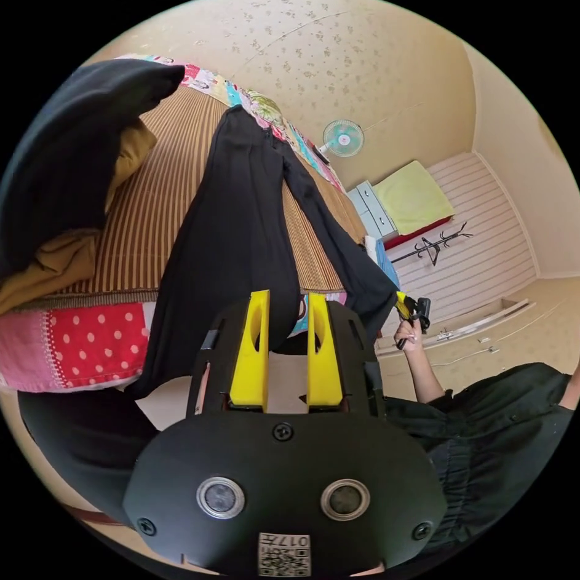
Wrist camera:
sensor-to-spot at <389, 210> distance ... 270 centimetres.
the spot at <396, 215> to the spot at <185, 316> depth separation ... 241 centimetres.
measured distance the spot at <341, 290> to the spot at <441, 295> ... 327 centimetres.
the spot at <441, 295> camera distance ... 255 centimetres.
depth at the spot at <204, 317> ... 26 centimetres.
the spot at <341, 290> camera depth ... 69 centimetres.
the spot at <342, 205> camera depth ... 138 centimetres.
